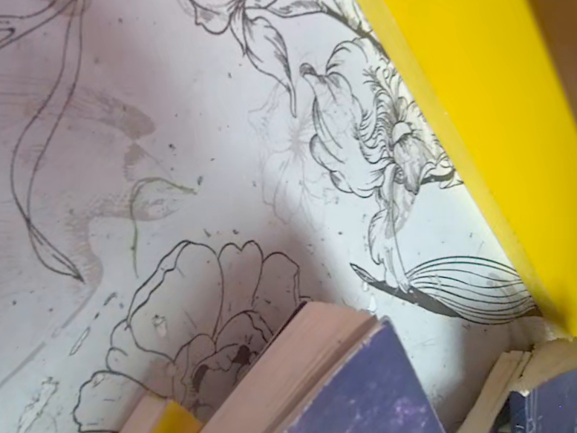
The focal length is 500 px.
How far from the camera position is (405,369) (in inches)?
6.23

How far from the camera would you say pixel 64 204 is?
0.135 metres

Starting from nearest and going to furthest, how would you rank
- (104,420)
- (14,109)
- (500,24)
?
(14,109) → (104,420) → (500,24)

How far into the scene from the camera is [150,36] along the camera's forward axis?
152 mm

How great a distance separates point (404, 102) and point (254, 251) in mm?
113

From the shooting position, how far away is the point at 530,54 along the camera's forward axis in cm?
31.6

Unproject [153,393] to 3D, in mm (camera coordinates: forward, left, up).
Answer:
(157, 44, -52)

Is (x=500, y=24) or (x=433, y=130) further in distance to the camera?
(x=500, y=24)

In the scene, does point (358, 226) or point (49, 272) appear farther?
point (358, 226)

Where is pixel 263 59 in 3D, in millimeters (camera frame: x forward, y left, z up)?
(184, 11, 55)

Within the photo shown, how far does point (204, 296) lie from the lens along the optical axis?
170 mm

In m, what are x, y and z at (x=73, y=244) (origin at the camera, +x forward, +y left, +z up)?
(0.138, 0.062, -0.007)

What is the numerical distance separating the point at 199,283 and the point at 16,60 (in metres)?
0.084

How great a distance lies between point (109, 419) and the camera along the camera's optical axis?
0.148 metres

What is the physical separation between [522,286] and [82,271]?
292 mm

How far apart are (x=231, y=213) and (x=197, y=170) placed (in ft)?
0.065

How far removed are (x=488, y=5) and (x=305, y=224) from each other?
0.166 m

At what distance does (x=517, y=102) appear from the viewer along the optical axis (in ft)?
1.000

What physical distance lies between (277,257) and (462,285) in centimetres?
14.0

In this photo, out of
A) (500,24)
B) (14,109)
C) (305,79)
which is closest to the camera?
(14,109)

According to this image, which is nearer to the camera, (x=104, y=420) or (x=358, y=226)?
(x=104, y=420)

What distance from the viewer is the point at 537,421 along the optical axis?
0.835ft

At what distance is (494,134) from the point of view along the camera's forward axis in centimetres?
28.5
